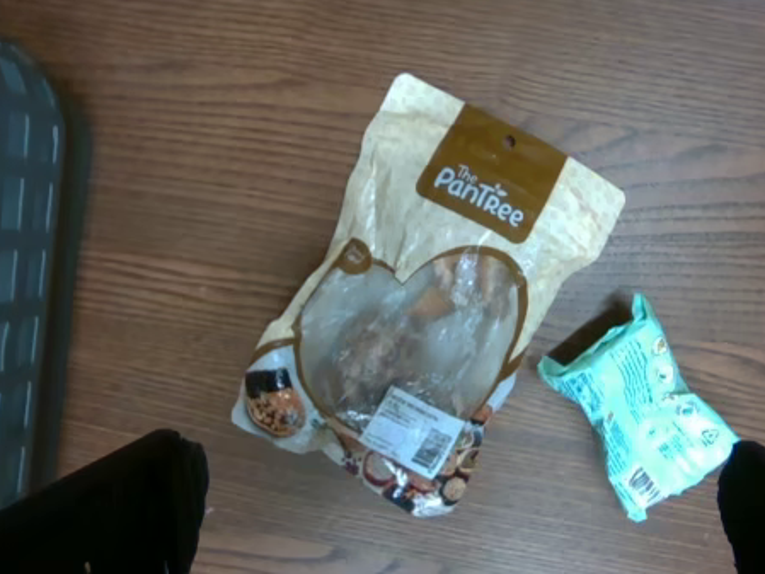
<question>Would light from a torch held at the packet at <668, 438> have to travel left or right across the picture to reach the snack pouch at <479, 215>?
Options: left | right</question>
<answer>left</answer>
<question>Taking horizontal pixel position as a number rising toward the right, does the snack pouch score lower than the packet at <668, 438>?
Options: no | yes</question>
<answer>yes</answer>
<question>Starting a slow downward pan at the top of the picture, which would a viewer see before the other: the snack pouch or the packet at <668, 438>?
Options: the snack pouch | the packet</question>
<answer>the snack pouch</answer>
